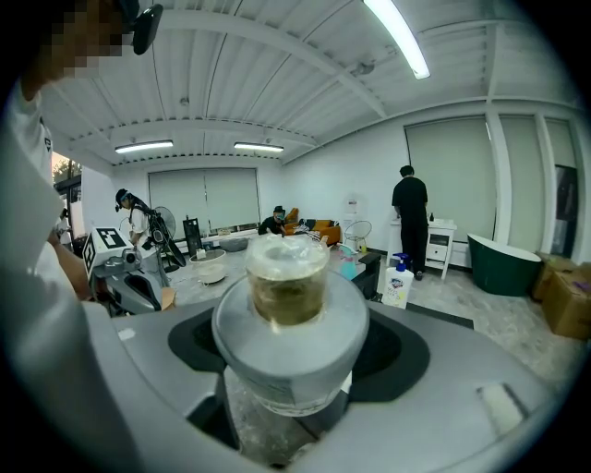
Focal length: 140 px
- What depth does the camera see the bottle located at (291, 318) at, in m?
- 0.067 m from the camera.
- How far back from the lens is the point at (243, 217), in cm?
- Its depth is about 471.3 cm.
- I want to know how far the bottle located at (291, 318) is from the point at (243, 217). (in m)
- roughly 5.039 m
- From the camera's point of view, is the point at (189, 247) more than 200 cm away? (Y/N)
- Y
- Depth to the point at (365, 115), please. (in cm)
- 220.1 cm from the camera.
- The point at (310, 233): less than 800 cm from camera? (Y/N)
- Y
